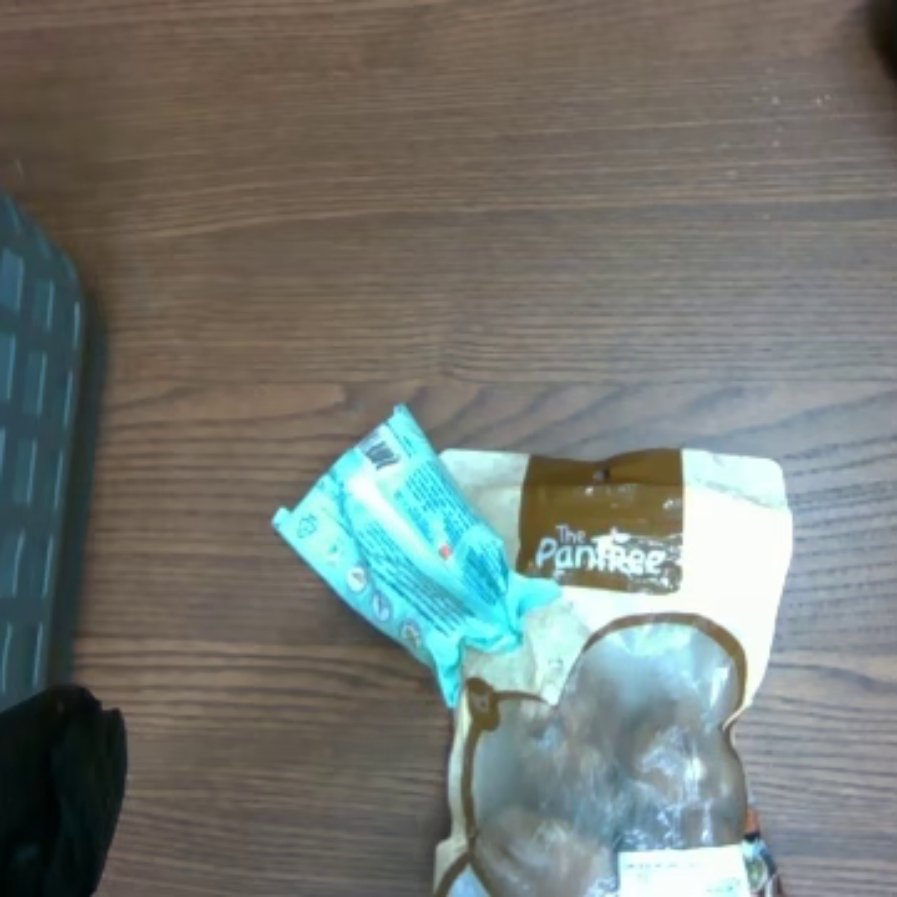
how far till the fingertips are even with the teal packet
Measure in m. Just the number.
0.215
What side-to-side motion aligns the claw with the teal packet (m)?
0.045 to the left
